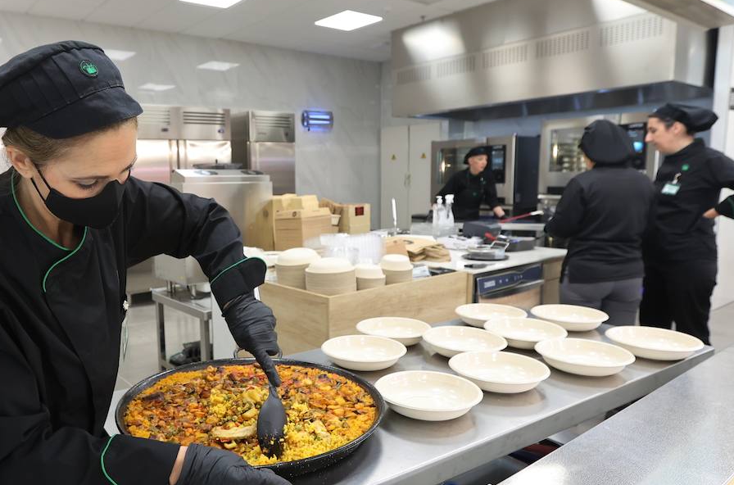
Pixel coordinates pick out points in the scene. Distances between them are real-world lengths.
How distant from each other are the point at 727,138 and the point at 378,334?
210 inches

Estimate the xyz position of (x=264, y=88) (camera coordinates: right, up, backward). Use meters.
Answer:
(-1.57, 2.29, -8.94)

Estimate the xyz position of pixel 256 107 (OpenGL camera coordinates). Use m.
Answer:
(-1.67, 1.99, -8.88)

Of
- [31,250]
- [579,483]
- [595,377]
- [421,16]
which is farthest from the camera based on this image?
[421,16]

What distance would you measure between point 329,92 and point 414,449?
914 cm

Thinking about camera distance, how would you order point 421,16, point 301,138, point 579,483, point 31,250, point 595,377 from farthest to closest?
1. point 301,138
2. point 421,16
3. point 595,377
4. point 31,250
5. point 579,483

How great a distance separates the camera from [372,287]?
289cm

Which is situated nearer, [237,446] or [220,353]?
[237,446]

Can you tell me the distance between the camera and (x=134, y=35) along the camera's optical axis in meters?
7.59

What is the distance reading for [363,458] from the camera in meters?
1.15

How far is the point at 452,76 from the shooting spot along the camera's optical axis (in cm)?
730

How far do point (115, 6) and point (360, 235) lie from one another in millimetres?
4934

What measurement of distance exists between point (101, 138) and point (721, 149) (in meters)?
6.11

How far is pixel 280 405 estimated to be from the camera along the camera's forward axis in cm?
116

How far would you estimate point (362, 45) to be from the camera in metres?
9.04

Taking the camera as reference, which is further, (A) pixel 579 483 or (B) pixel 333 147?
(B) pixel 333 147

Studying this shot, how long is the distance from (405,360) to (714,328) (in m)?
4.89

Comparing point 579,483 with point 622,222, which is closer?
point 579,483

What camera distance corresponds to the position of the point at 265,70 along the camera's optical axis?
352 inches

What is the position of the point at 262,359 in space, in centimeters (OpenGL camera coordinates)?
(-24, -27, -130)

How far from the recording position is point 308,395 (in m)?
1.33

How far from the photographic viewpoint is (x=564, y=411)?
4.68 ft

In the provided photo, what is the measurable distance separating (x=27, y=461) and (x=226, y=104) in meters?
8.18
